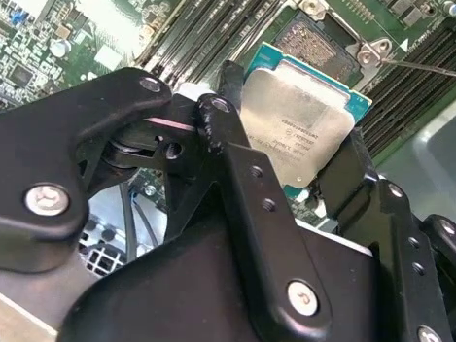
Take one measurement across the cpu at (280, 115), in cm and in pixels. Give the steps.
True span ≈ 4.1 cm
Edge pixels: (242, 94), (338, 148)
Span in the image = √((338 − 242)² + (148 − 94)²) = 110 px
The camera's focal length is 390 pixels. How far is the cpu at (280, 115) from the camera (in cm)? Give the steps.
Distance = focal length × true span ÷ span in the image = 390 × 4.1 ÷ 110 = 14.5 cm
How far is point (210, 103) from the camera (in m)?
0.111
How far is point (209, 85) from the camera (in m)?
0.245
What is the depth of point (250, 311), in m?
0.062
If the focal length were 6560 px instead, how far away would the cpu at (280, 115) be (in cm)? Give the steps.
Distance = focal length × true span ÷ span in the image = 6560 × 4.1 ÷ 110 = 244.5 cm
